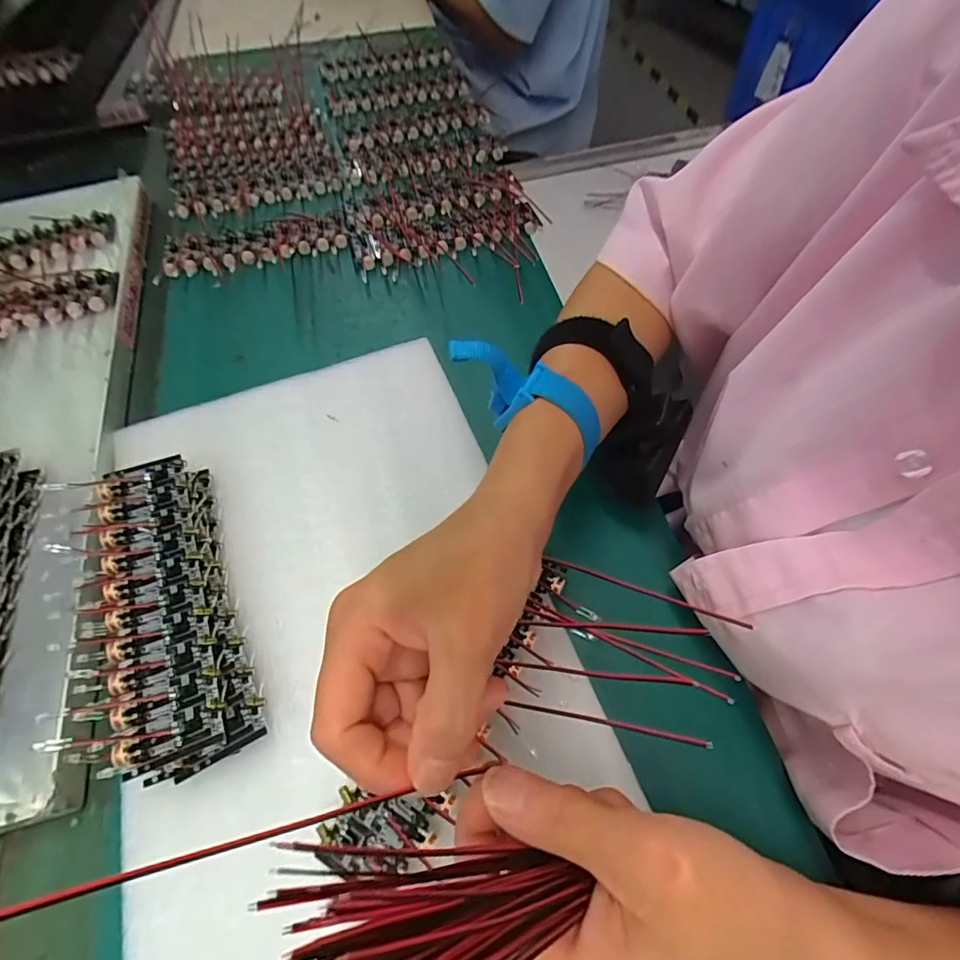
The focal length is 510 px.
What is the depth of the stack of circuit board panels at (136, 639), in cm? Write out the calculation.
Opposite edges: (151, 463), (151, 786)
Physical size ≈ 16.5 cm
Size in the image = 786 − 463 = 323 px
Distance = focal length × physical size ÷ size in the image = 510 × 16.5 ÷ 323 = 26.1 cm
